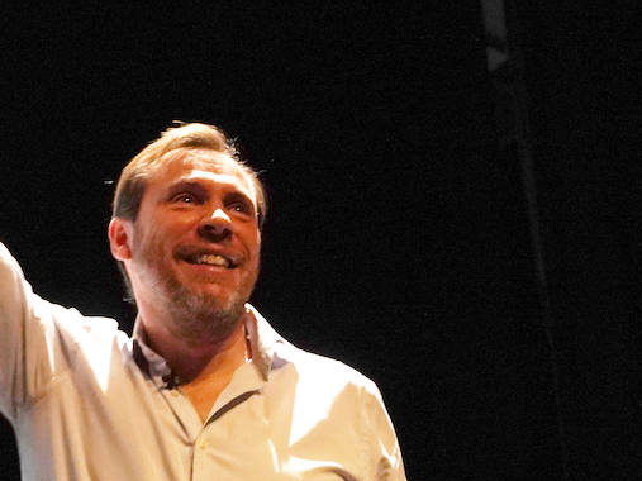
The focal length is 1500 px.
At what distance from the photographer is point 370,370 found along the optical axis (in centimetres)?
398

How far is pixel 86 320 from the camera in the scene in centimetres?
162

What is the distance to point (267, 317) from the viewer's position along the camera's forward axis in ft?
12.7

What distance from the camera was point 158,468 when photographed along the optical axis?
143 centimetres

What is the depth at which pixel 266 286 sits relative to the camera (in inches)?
154

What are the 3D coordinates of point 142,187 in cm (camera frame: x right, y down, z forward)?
(-20, -6, 164)

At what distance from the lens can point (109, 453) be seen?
56.7 inches

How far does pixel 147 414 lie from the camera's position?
147cm

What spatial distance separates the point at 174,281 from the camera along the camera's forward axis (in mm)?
1535

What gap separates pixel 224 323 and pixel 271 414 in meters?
0.11

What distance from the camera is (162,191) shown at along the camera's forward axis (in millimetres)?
1606

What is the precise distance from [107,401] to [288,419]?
0.61ft

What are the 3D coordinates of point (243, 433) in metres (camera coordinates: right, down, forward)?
(-0.08, 0.19, 1.47)

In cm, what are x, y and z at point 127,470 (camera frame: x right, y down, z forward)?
(-19, 22, 143)
